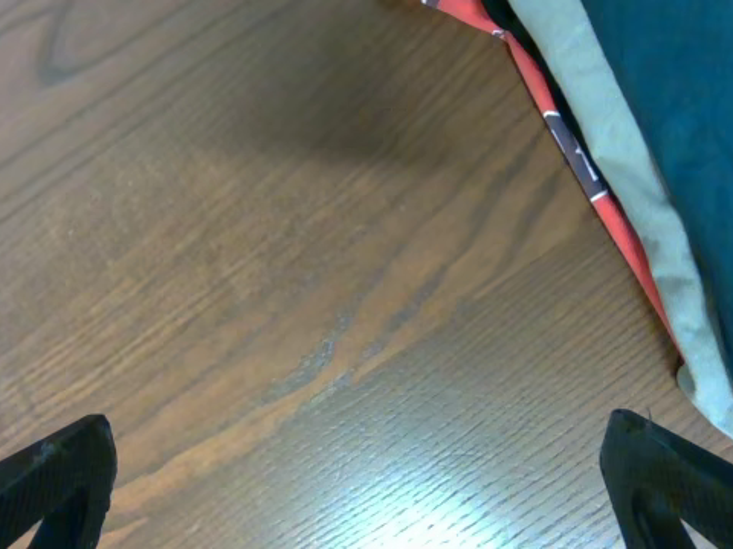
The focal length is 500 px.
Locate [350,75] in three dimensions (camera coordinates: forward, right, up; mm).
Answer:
(269, -9, 109)

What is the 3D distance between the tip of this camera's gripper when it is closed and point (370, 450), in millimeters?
172

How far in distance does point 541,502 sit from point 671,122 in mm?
183

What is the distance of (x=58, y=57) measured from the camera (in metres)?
0.29

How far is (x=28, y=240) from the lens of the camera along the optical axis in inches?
11.41

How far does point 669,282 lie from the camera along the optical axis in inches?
8.60

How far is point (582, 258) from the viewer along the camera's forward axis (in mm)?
248

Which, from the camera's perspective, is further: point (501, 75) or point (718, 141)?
point (501, 75)

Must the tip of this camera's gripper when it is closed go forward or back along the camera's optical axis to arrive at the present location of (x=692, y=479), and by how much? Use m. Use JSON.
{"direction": "back", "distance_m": 0.024}

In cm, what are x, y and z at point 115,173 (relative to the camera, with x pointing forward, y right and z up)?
(28.4, -14.7, 5.9)

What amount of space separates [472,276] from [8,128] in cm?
29.1

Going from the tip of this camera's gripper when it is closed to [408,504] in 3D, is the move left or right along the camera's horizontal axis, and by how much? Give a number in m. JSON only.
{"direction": "right", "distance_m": 0.024}

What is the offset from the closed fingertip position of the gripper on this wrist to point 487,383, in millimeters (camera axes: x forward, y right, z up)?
(156, 63, -21)

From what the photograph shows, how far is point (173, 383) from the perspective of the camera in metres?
0.27

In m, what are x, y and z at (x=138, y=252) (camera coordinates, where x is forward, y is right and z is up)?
(0.280, -0.131, 0.013)

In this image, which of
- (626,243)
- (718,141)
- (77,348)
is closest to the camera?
(718,141)

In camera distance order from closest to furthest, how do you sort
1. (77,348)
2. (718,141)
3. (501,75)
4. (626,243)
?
(718,141)
(626,243)
(501,75)
(77,348)

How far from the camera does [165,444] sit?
0.27 metres

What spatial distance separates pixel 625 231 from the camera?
23.6cm

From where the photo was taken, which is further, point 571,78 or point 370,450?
point 370,450

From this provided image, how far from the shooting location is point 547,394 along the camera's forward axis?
24.7 centimetres

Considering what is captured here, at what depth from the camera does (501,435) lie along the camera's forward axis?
0.25 metres

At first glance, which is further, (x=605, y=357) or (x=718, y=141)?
(x=605, y=357)

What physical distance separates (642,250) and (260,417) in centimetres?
20.8

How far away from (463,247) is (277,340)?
0.362 feet

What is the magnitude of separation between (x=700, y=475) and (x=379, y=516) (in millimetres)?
212
